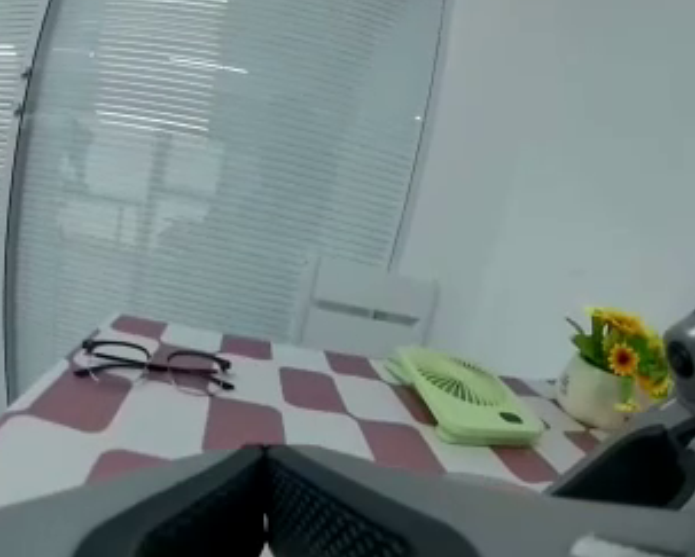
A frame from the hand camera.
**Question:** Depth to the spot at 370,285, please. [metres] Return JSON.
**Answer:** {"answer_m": 0.877}

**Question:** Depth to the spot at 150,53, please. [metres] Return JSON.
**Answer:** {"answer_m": 0.689}

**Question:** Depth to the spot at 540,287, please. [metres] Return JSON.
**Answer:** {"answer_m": 0.784}

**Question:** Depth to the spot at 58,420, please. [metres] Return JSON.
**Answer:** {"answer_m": 0.176}

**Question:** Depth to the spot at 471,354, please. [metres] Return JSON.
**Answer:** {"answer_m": 0.965}

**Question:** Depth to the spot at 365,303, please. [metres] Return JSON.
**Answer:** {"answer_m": 0.883}

